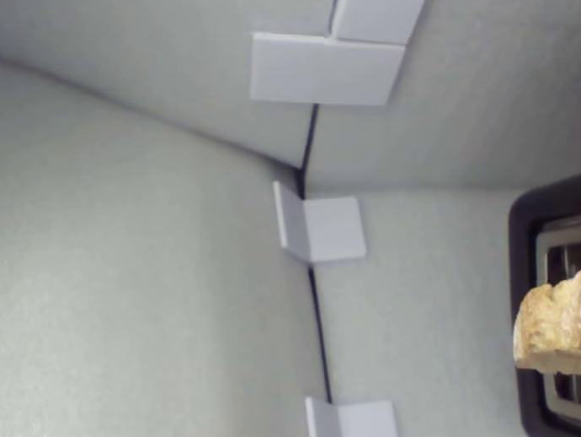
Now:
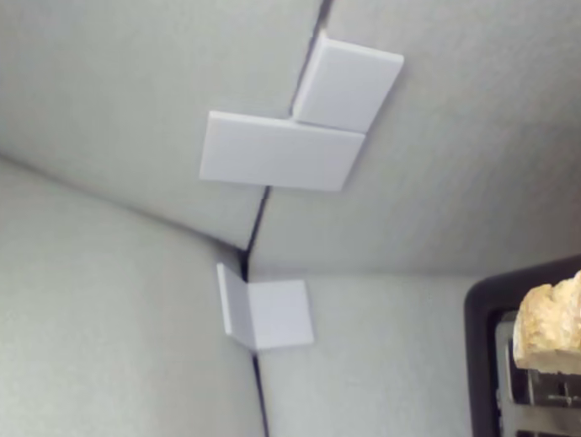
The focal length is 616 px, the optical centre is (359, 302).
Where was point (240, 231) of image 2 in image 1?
[294, 149]
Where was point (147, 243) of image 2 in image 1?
[206, 162]
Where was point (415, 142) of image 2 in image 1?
[457, 51]
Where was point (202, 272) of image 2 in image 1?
[259, 191]
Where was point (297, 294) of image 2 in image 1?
[351, 210]
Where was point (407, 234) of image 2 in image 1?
[457, 146]
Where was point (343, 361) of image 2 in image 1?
[394, 273]
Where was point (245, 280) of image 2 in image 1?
[301, 197]
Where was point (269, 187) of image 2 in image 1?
[316, 105]
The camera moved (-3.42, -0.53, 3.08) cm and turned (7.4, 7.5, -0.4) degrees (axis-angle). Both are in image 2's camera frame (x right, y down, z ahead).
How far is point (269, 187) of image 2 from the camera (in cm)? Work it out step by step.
In image 1: (316, 105)
Lens distortion: small
Without the rotation = (316, 105) rotated by (-7.4, -7.5, 0.4) degrees = (237, 187)
Parallax in x = 237 − 269 = -32 px
Pixels from centre = 237 − 359 = -122 px
Depth = (focal length × move right − pixels from centre × move ahead) ÷ parallax = (616 × (-3.42) − (-122) × 3.08) ÷ (-32) = (-2106.72 − (-375.76)) ÷ (-32) = -1730.96 ÷ (-32) = 54.1 cm
